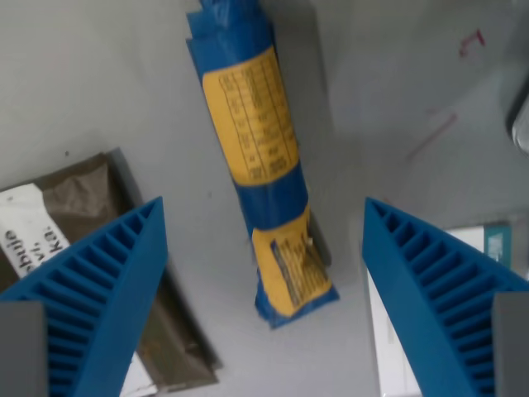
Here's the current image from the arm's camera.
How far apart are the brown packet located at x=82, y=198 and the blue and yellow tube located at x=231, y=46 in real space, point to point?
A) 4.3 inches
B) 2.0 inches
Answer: A)
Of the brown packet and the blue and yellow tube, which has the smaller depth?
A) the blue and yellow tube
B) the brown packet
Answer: A)
